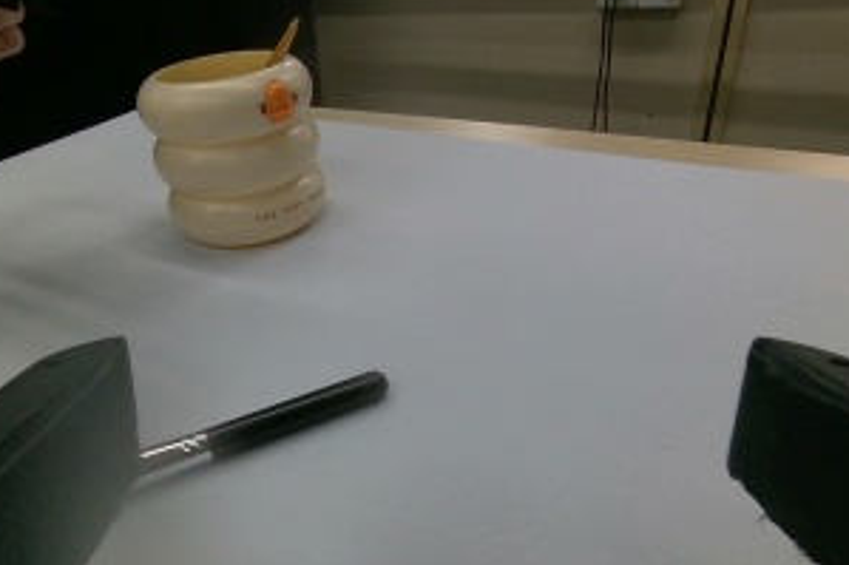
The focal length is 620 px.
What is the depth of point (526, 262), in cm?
33.3
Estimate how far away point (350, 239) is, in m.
0.377
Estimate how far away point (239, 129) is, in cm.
33.6
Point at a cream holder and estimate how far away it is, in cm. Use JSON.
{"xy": [220, 106], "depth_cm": 32.8}
